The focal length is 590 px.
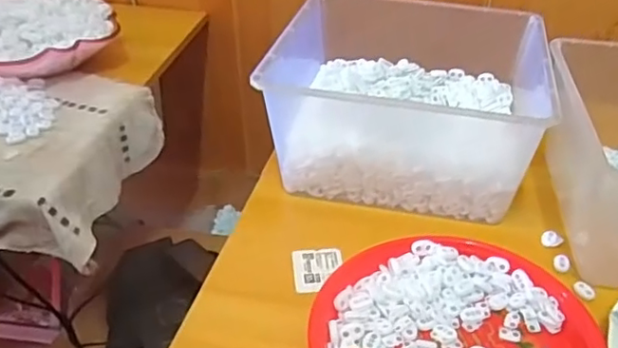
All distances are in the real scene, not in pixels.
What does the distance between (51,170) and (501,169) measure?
0.49m

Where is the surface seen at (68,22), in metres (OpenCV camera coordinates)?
(-0.335, -0.211, 0.884)

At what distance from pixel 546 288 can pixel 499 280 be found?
42 millimetres

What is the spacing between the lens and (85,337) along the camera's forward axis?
835mm

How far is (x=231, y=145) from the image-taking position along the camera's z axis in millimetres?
1234

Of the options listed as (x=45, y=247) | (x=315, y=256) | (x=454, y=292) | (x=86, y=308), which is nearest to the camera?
(x=454, y=292)

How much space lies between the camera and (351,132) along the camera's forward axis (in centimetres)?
62.2

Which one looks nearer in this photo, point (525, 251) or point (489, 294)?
point (489, 294)

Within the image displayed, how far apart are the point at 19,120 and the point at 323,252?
432 mm

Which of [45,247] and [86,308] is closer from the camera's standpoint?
[45,247]

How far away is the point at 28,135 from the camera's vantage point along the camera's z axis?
0.75m

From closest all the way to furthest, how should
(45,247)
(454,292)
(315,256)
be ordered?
(454,292) → (315,256) → (45,247)

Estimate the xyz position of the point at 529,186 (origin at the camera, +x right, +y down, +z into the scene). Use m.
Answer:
(0.260, 0.016, 0.677)

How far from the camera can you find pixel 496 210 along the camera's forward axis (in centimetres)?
61.4

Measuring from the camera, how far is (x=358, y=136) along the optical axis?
62.2 centimetres

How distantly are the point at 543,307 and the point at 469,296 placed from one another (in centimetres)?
6.6

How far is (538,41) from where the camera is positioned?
702 mm

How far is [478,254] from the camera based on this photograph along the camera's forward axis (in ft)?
1.83

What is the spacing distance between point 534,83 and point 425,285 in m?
0.34

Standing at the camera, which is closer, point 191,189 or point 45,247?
point 45,247

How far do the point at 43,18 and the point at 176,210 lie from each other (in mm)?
519

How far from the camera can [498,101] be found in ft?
2.43

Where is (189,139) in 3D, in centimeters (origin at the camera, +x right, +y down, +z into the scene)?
(-24.5, -6.9, 126.7)
